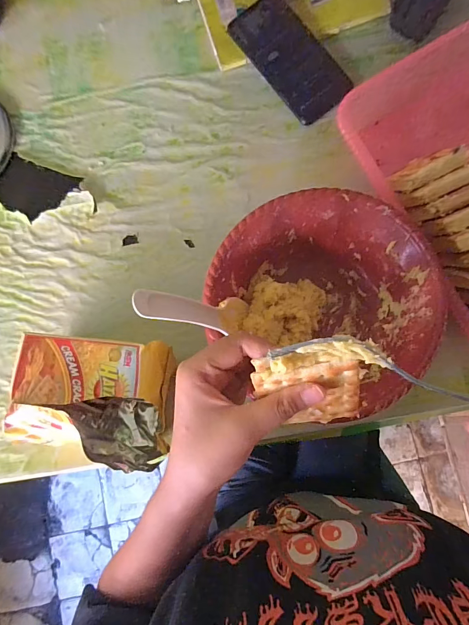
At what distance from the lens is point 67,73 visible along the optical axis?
1.652 ft

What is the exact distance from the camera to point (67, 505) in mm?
1078

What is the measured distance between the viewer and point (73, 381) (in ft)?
1.06

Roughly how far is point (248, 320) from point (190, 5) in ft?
1.36

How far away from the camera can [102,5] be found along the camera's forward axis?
0.53 m

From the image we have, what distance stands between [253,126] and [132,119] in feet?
0.48

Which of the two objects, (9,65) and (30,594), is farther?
(30,594)

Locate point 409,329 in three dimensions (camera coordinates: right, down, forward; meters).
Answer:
(0.170, 0.021, 0.323)

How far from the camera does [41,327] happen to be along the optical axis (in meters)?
0.41

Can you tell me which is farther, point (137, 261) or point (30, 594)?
point (30, 594)

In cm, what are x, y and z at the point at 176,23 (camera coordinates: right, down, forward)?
(-6.7, -34.0, 50.6)

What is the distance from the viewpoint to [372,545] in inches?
8.60

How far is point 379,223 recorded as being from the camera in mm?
345

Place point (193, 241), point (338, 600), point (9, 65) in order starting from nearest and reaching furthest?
point (338, 600), point (193, 241), point (9, 65)

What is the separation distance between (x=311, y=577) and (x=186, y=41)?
59.3cm

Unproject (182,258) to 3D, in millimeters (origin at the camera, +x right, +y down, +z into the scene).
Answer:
(-57, -53, 420)

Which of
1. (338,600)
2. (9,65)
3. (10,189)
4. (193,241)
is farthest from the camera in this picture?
(9,65)

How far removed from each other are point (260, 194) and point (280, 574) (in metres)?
0.39

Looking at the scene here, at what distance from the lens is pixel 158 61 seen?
0.49 metres

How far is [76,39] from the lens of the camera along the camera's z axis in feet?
1.69

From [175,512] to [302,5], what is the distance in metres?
0.57

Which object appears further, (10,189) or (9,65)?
(9,65)

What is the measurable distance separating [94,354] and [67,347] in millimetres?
28
